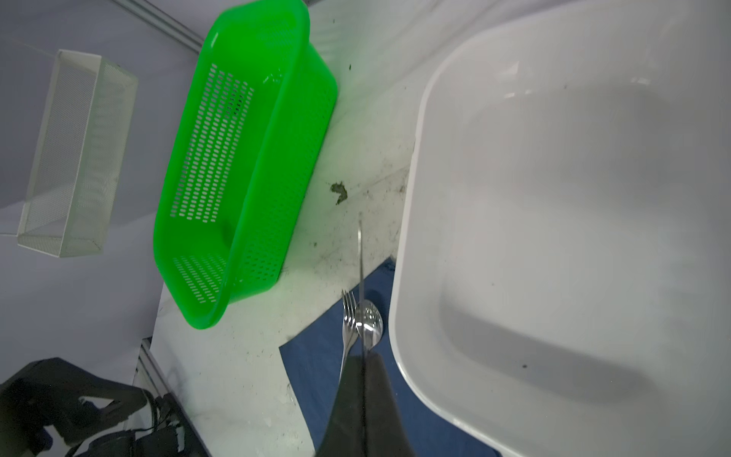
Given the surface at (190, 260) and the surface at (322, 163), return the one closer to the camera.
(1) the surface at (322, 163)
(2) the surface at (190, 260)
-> 1
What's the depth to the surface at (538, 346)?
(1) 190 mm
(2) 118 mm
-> 1
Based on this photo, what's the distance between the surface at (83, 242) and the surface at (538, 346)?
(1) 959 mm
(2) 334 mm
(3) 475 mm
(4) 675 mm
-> 4
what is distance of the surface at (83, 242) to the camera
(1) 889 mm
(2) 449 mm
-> 2
